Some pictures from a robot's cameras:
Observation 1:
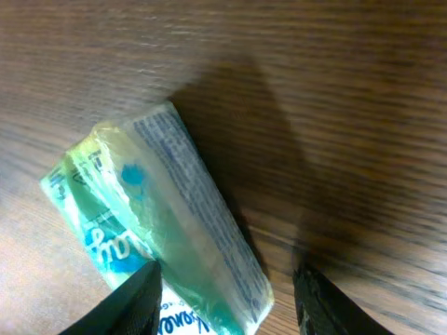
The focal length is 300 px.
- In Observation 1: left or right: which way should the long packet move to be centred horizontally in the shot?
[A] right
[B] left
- [A]
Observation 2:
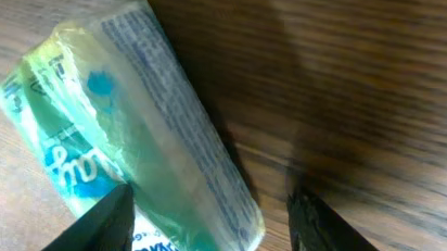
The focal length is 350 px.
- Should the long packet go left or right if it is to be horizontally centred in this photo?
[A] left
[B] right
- [B]
